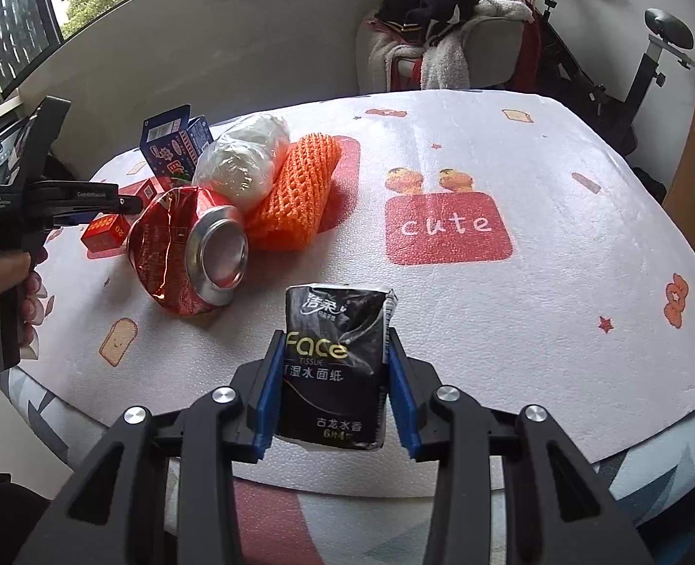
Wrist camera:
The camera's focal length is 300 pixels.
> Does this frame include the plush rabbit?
no
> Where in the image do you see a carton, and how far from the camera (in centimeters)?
(173, 147), 27.2 cm
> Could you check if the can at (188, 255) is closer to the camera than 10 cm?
no
